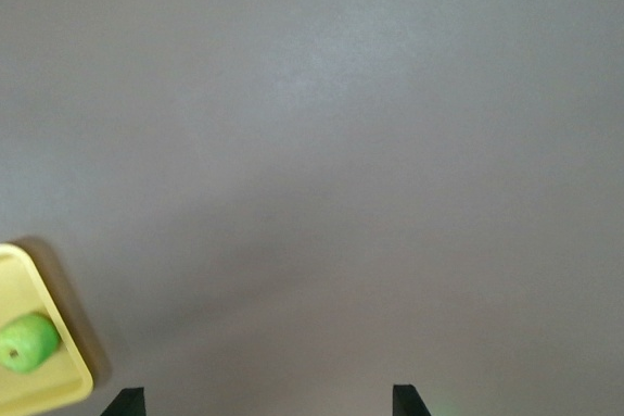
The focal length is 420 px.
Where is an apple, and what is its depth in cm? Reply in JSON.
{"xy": [28, 339], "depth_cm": 57.8}
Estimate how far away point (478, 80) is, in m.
0.56
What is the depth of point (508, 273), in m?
0.64
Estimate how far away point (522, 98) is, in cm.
56.7
